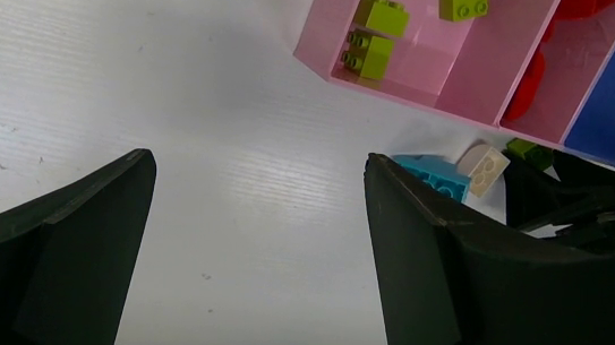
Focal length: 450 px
I need the approach-axis distance from the fingertips to the cyan lego brick at (x=442, y=174).
approximately 119 millimetres
How far to the side of the end effector does the cyan lego brick at (x=442, y=174) lie?
right by 151 millimetres
